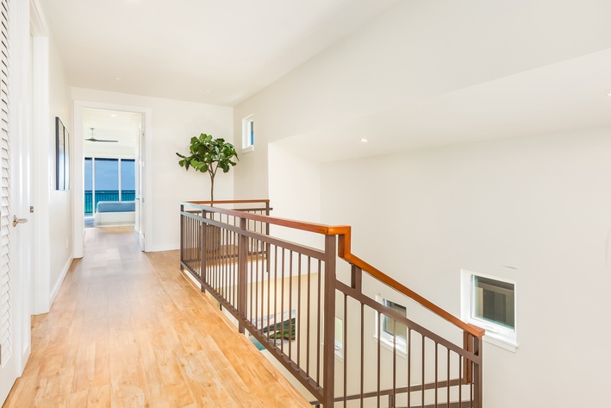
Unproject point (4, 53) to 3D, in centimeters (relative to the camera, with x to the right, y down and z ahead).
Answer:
(-155, -78, 191)

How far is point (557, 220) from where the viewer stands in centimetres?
298

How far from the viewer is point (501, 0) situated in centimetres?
211

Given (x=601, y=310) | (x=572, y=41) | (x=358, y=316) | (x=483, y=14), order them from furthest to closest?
(x=358, y=316)
(x=601, y=310)
(x=483, y=14)
(x=572, y=41)

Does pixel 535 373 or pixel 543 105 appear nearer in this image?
pixel 543 105

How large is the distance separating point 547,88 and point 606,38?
1.78 feet

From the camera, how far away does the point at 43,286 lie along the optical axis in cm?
323

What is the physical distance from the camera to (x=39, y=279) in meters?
3.20

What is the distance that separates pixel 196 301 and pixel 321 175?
3055 mm

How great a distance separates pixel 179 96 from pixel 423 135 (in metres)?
4.18

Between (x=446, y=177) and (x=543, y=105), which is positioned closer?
(x=543, y=105)

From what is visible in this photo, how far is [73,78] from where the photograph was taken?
5078 mm

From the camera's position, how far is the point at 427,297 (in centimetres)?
413

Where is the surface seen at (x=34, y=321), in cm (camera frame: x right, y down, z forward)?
(-217, 93, 308)

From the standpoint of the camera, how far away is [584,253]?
283cm

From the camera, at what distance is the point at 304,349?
19.0 feet

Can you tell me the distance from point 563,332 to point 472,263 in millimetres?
947

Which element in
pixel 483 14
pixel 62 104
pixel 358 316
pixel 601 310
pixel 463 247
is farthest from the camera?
pixel 358 316

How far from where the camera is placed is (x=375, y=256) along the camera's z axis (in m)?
4.94

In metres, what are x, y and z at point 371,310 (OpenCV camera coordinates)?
(0.97, 1.53, 5.13)

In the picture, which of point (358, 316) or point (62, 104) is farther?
point (358, 316)

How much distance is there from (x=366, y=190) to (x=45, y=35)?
151 inches

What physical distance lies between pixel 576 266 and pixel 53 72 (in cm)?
523
